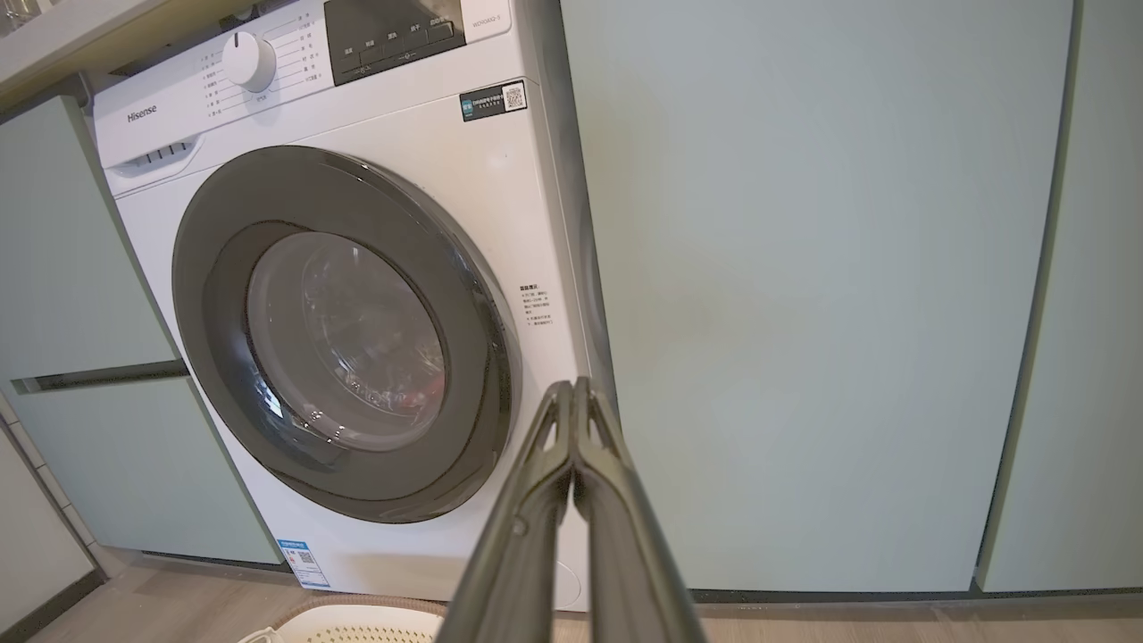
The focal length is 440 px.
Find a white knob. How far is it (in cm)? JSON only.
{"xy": [247, 54], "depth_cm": 44.5}
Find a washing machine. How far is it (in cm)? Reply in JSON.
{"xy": [339, 153], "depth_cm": 45.6}
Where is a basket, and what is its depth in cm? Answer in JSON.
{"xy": [339, 619], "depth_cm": 60.0}
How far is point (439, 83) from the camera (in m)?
0.42
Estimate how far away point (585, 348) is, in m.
0.50
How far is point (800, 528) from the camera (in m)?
0.53
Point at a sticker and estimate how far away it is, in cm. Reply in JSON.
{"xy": [299, 556], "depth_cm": 75.4}
